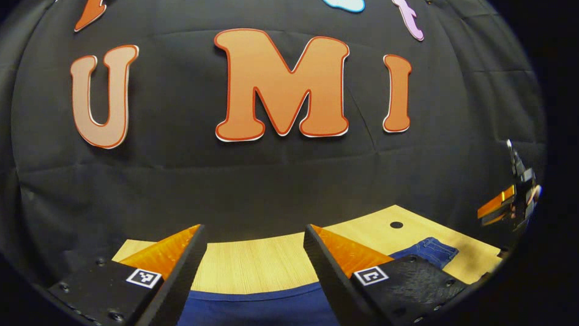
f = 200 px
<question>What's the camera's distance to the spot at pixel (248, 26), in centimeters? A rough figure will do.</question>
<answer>around 36 cm</answer>
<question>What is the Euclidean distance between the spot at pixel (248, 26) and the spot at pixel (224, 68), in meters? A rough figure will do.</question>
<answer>around 0.14 m</answer>
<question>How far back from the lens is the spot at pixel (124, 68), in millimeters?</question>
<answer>around 283 mm</answer>
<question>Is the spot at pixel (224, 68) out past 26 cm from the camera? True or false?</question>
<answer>true</answer>
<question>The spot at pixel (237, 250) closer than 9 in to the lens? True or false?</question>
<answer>false</answer>
